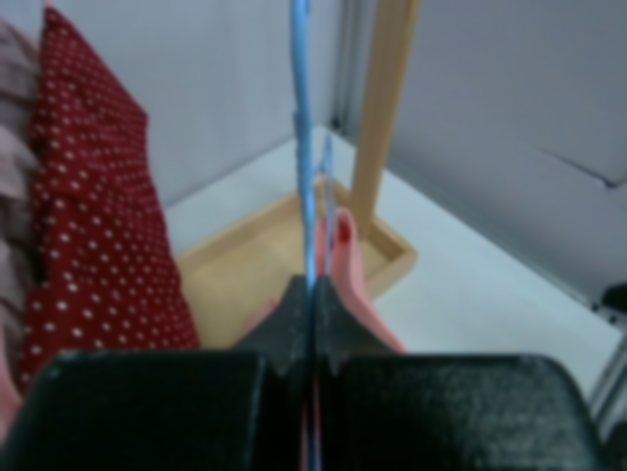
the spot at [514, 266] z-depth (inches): 26.8
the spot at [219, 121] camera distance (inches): 27.7
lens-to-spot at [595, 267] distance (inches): 25.9
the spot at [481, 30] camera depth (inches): 23.1
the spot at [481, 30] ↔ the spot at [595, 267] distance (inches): 17.4
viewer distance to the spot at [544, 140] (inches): 23.9
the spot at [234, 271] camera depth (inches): 25.4
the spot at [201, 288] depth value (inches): 24.5
